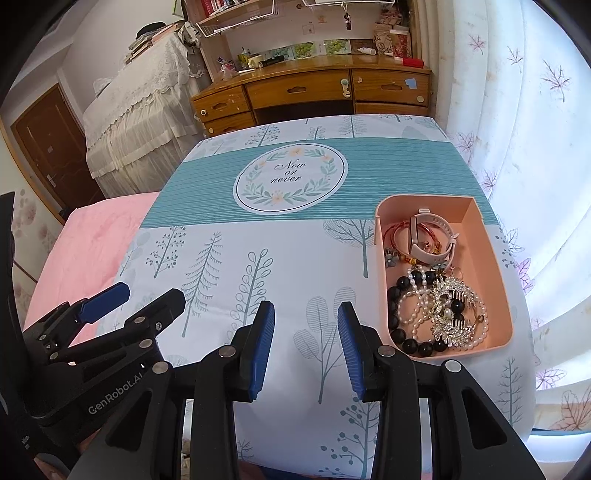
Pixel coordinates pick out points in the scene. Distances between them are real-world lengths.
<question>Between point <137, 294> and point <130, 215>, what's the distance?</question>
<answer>I get 60.4 cm.</answer>
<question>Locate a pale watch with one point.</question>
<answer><431, 238></answer>
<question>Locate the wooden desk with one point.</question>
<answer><313, 92></answer>
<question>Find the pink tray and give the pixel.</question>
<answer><496, 266></answer>
